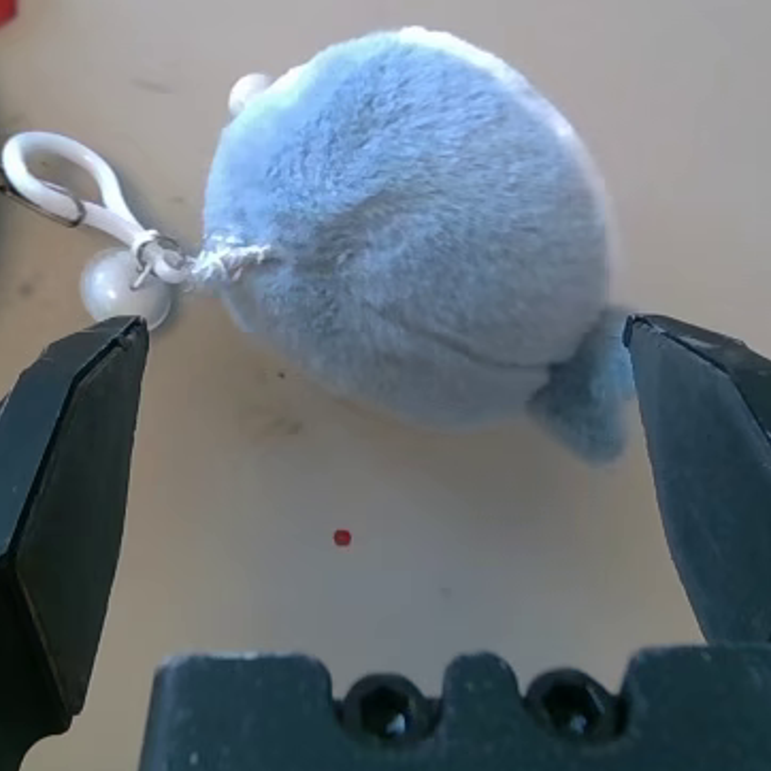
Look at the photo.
Would you mind estimating how wide the grey plush charm is in inches? Tell me briefly. Answer: About 2.7 inches across.
Work out how far the grey plush charm is from the camera's viewpoint. Answer in inches. Tell me briefly. Answer: About 5.2 inches.
